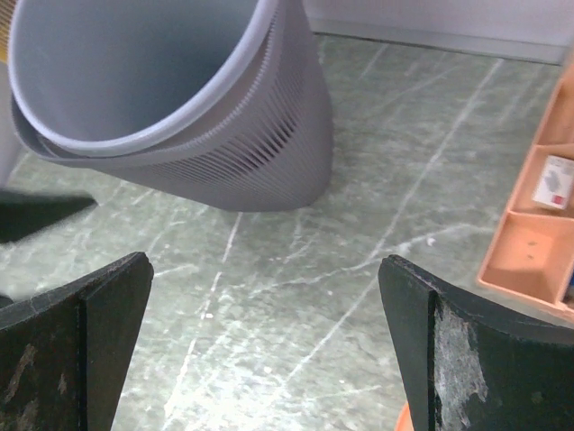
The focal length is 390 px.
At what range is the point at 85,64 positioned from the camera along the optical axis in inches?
14.86

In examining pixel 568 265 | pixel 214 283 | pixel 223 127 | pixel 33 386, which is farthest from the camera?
pixel 214 283

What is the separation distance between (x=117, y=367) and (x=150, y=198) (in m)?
0.543

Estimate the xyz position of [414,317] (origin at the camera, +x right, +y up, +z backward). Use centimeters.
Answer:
(3.6, -2.9, -11.1)

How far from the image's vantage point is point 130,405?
1.865 ft

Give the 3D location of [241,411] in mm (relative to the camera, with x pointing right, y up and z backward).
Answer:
(-61, -260, -516)

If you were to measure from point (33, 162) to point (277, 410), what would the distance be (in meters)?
0.633

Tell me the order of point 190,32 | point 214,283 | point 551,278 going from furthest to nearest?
point 214,283
point 190,32
point 551,278

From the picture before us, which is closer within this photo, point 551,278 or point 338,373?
point 551,278

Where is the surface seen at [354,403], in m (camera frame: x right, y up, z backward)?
(0.082, -0.228, -0.475)

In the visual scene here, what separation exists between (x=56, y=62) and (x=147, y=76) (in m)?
0.119

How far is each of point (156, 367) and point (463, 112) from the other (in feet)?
1.809

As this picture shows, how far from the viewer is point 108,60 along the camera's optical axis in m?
0.403

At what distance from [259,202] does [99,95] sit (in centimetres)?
20.9

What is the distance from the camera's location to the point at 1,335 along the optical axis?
0.070m

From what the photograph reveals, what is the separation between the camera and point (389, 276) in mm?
137

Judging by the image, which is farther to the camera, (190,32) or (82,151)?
(190,32)

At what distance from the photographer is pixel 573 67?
0.409 metres

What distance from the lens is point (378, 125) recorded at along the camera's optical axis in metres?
0.533

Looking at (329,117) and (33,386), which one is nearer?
(33,386)

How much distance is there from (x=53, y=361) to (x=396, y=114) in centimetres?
51.4

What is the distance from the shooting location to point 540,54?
0.488 m

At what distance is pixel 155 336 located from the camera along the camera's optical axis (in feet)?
1.894
